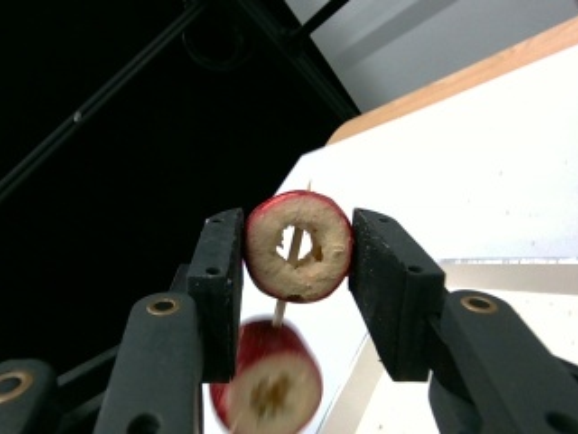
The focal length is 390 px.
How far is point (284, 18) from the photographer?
1.409 metres

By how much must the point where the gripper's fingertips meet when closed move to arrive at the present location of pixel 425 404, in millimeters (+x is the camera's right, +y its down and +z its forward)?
(65, 86, 84)

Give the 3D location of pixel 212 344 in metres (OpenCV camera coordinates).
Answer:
(-0.014, 0.024, 0.073)

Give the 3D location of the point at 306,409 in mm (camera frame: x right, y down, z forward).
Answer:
(4, 52, 106)

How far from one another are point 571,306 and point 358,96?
1.658 meters

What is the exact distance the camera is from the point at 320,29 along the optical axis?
1.613m

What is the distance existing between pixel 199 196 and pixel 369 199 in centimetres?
95.1

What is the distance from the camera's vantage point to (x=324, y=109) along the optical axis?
4.768 feet

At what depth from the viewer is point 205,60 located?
1294mm

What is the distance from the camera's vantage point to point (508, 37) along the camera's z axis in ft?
4.298

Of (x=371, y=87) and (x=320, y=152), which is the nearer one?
(x=320, y=152)

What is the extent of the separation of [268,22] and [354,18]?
39.2 cm

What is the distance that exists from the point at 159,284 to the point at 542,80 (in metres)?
1.085

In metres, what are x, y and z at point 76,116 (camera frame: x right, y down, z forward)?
(-0.598, -0.283, 1.066)

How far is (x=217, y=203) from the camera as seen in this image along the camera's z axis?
4.238 feet

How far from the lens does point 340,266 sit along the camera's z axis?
0.097 m

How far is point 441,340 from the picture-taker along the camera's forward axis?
6.9 centimetres

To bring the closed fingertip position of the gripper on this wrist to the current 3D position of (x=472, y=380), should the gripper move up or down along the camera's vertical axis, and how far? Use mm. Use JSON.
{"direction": "down", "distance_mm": 17}

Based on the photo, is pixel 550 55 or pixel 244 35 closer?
pixel 550 55

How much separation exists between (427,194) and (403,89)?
141.9 cm

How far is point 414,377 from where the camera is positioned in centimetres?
7.8

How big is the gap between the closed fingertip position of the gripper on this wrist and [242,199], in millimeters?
1243

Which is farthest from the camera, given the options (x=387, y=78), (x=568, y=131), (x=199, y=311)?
(x=387, y=78)

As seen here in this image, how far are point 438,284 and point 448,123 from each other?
34.2cm

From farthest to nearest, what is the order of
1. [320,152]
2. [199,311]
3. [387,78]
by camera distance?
[387,78] > [320,152] > [199,311]

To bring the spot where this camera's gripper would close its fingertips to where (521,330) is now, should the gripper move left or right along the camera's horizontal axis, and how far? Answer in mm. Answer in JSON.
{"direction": "right", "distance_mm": 34}
